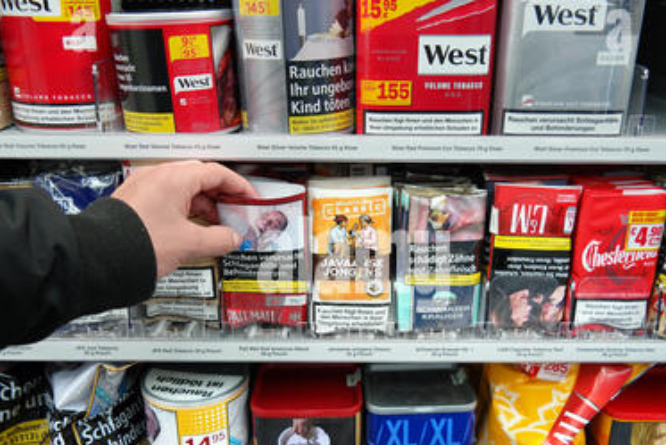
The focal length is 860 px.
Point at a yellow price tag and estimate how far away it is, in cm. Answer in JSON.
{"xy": [386, 93], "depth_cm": 78.1}
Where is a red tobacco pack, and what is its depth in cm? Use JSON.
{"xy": [615, 256], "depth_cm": 84.2}
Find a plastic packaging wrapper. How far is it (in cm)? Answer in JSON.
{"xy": [540, 440], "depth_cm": 90.2}
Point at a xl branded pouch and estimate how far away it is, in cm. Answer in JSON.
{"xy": [102, 444], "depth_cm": 91.2}
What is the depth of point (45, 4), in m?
0.76
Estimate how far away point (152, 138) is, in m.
0.79
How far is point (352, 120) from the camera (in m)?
0.82
